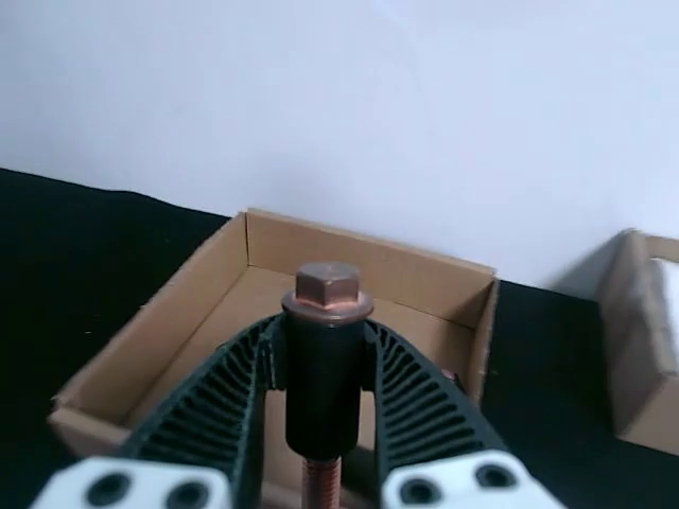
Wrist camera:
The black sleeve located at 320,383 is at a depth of 4.7 inches.
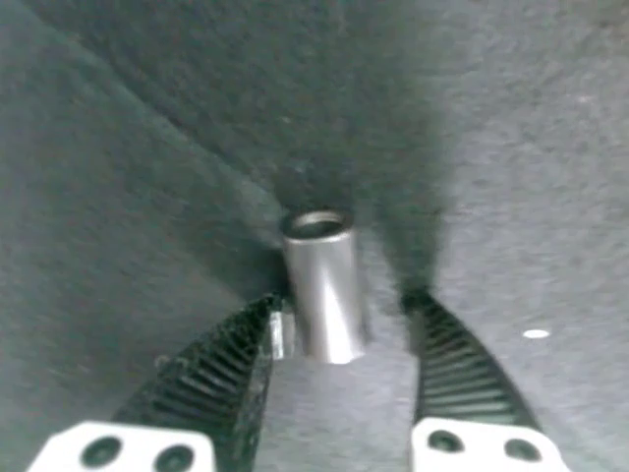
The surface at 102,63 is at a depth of 3.5 inches.
